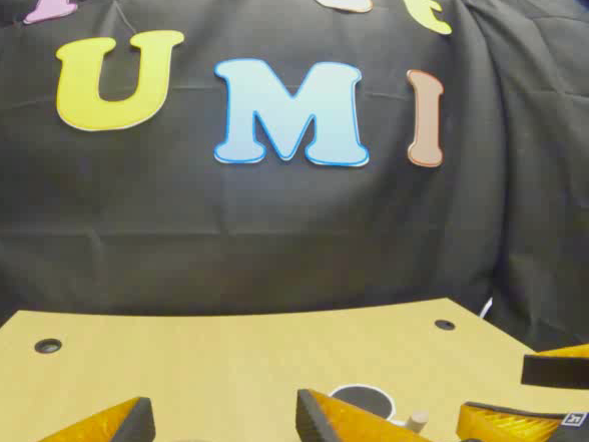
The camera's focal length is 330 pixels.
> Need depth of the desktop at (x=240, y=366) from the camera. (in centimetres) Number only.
47.6
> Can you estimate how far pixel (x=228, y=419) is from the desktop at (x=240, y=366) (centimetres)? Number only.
14.2
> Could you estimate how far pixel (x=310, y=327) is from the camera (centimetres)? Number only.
65.3
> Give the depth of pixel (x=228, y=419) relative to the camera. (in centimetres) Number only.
33.6
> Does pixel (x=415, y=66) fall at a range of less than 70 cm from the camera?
no
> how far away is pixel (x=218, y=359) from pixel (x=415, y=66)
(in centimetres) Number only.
117.4
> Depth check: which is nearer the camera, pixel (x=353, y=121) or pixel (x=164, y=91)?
pixel (x=164, y=91)
